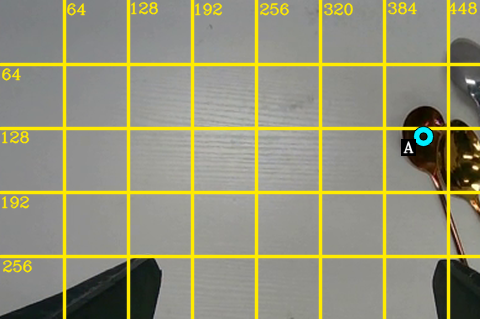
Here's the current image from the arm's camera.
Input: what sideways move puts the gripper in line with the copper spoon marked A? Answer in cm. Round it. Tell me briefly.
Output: Something like 9 cm right.
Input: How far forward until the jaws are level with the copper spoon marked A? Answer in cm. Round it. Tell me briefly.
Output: 21 cm ahead.
